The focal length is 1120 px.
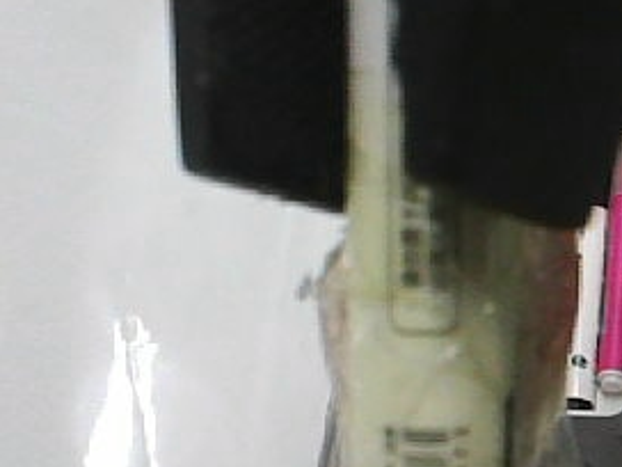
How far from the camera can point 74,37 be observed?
0.372 meters

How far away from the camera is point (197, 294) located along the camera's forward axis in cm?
35.2

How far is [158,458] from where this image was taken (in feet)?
1.080

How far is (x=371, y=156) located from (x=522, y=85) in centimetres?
1.3

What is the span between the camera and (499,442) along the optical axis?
0.090 metres

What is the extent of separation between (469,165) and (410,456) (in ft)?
0.083

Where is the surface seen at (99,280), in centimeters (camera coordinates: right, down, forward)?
(-6.2, 1.4, 34.4)

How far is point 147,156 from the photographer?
1.194 ft

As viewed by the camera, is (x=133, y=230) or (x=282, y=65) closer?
(x=282, y=65)

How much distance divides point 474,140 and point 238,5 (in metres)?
0.024

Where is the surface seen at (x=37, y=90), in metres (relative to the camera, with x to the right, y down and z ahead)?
(-0.083, -0.044, 0.361)

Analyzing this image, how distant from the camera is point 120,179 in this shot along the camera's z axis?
1.175ft

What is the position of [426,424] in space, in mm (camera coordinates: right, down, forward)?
(9, 15, 89)

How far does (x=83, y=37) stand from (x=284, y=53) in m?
0.296

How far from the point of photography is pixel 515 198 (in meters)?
0.081

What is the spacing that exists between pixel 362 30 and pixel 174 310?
0.270 meters

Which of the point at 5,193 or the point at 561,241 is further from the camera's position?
the point at 5,193

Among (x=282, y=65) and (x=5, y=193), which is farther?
(x=5, y=193)

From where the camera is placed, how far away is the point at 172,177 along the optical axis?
1.194ft

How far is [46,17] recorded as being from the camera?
37.2 cm

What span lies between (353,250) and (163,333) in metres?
0.261
